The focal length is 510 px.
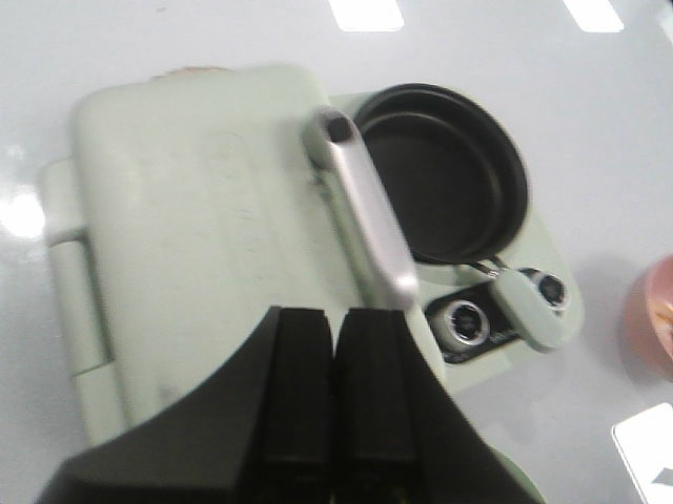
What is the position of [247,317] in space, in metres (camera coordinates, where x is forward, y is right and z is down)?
(0.279, -0.049, 0.048)

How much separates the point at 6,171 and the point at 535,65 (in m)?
0.592

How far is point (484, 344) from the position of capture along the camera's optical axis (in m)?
0.386

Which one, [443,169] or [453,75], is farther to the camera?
[453,75]

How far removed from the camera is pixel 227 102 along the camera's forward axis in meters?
0.320

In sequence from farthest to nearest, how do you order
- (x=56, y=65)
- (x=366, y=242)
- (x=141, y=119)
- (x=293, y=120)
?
(x=56, y=65) → (x=293, y=120) → (x=141, y=119) → (x=366, y=242)

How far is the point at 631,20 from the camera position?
2.588ft

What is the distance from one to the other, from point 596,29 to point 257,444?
0.835m

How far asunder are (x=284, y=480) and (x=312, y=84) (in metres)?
0.309

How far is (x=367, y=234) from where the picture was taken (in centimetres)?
27.4

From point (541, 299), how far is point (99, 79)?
1.300 ft

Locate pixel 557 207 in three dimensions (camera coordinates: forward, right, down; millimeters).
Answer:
(561, 239, -23)

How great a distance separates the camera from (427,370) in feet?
0.305

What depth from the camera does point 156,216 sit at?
11.04 inches

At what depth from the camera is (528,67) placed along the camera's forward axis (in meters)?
0.655

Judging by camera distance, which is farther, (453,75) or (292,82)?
(453,75)

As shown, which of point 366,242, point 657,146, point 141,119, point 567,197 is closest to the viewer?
point 366,242

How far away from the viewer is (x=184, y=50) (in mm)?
479

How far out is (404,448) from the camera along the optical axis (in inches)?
2.86

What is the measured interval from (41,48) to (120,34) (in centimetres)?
6.6

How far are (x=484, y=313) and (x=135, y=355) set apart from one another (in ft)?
0.824

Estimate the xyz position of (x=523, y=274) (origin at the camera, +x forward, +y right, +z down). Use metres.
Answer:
(0.387, 0.139, 0.034)

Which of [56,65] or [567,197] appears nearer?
[56,65]
